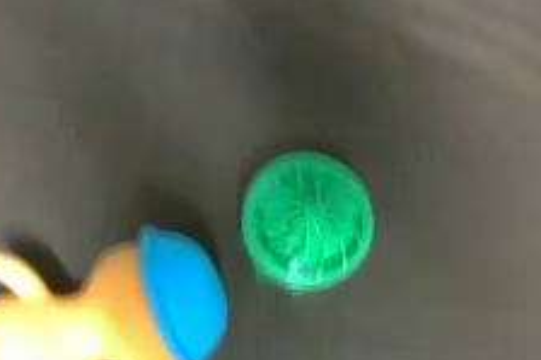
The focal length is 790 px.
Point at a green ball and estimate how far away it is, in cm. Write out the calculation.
Pixel: (310, 223)
Edge pixels: (307, 153), (307, 291)
Span in the image = 291 - 153 = 138 px
Physical span ≈ 5.4 cm
Depth = focal length × physical span / span in the image = 790 × 5.4 / 138 = 30.9 cm
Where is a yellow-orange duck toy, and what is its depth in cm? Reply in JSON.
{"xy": [25, 349], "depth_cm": 26.6}
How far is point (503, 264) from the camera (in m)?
0.336
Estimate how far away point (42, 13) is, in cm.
33.5
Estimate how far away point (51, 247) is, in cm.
31.8
